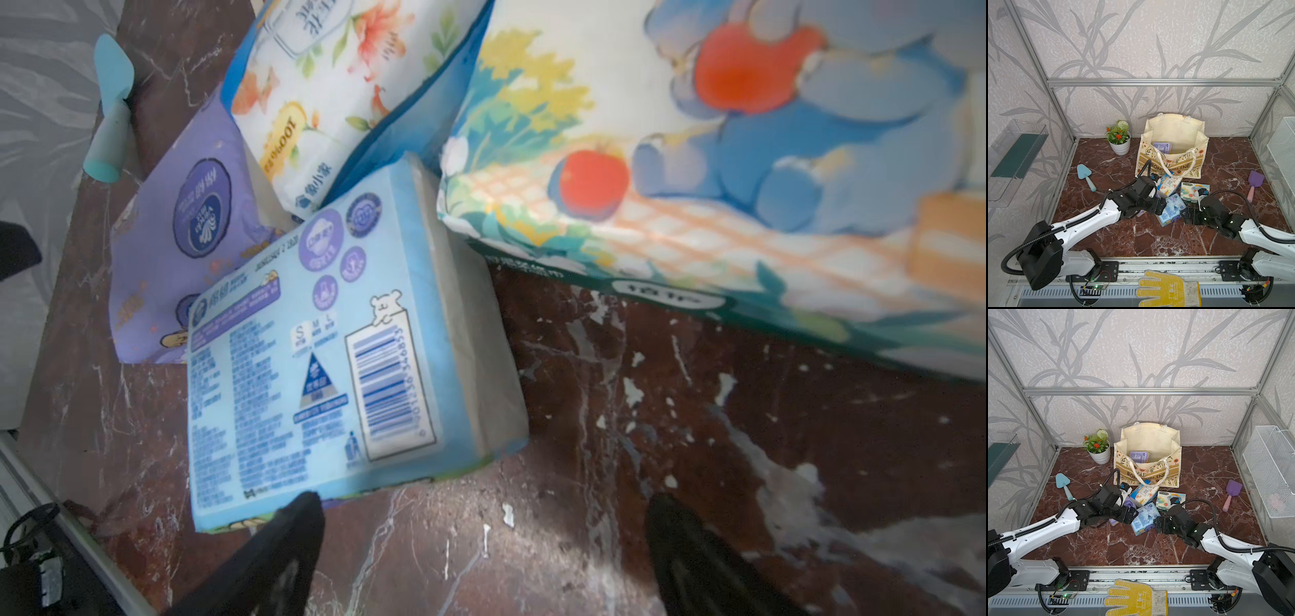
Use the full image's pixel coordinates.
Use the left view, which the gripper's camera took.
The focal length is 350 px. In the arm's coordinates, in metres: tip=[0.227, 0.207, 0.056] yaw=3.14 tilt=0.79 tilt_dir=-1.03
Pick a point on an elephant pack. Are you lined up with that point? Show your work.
Elephant pack: pixel (746, 159)
Where the gripper would land if lowered vertically: (540, 469)
Gap right in the picture ≈ 0.065 m
Gap up in the picture ≈ 0.072 m
Picture right, in the arm's axes = (cos(yaw), sin(yaw)) = (cos(3.14), sin(3.14)) = (-1.000, 0.002)
Picture up, in the arm's axes = (-sin(yaw), cos(yaw)) = (-0.002, -1.000)
Move = gap right * picture right + gap up * picture up = 0.065 * (-1.000, 0.002) + 0.072 * (-0.002, -1.000) = (-0.065, -0.072) m
Goal = tip + move = (0.227, 0.207) + (-0.065, -0.072) = (0.162, 0.135) m
Length of the move = sqrt((-0.065)^2 + (-0.072)^2) = 0.097 m
Lined up (within 0.02 m)? 0.097 >= 0.02, so no
